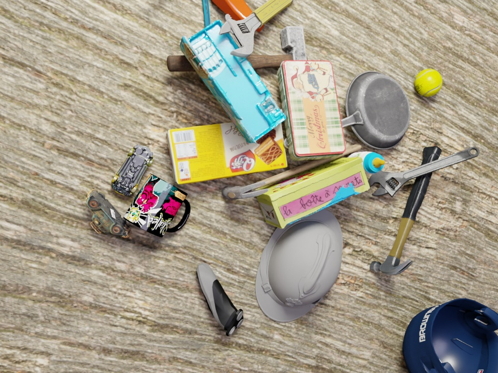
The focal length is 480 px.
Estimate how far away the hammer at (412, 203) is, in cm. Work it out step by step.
Edges: (441, 151), (384, 274)
True size across the view ≈ 32.2 cm
Size in the image = √((441 - 384)² + (274 - 151)²) = 136 px
Depth = focal length · true size / size in the image = 480 · 32.2 / 136 = 113.6 cm
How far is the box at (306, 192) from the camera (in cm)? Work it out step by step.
Edges: (262, 214), (364, 170)
True size across the view ≈ 23.9 cm
Size in the image = √((364 - 262)² + (214 - 170)²) = 111 px
Depth = focal length · true size / size in the image = 480 · 23.9 / 111 = 103.4 cm
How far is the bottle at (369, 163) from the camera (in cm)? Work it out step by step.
Edges: (348, 156), (382, 156)
True size across the view ≈ 7.7 cm
Size in the image = 382 - 348 = 34 px
Depth = focal length · true size / size in the image = 480 · 7.7 / 34 = 108.7 cm
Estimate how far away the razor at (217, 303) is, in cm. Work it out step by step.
Edges: (196, 269), (239, 327)
True size across the view ≈ 14.8 cm
Size in the image = √((239 - 196)² + (327 - 269)²) = 72 px
Depth = focal length · true size / size in the image = 480 · 14.8 / 72 = 98.7 cm
